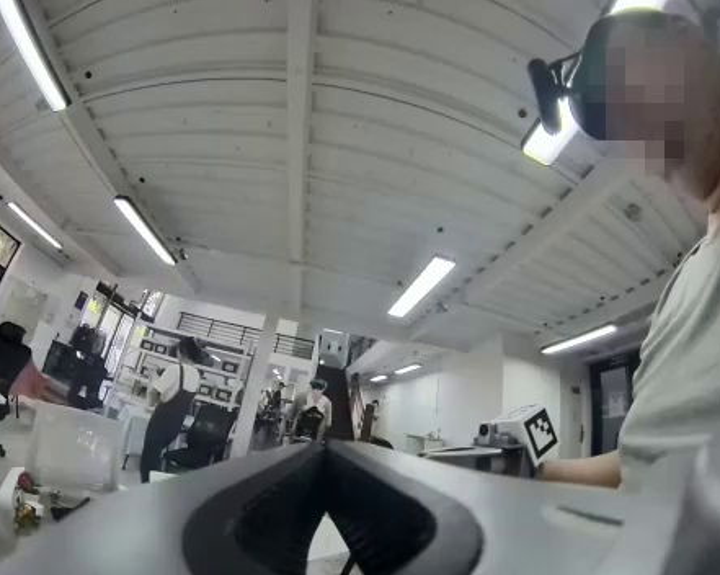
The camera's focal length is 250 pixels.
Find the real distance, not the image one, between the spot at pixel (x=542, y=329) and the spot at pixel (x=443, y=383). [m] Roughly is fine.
That's roughly 2.29 m.

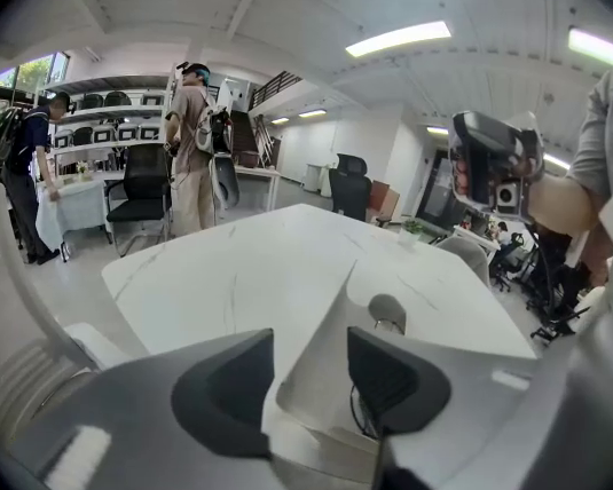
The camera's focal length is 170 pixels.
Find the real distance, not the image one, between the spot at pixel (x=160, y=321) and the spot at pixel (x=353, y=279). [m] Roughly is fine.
That's roughly 0.28 m.

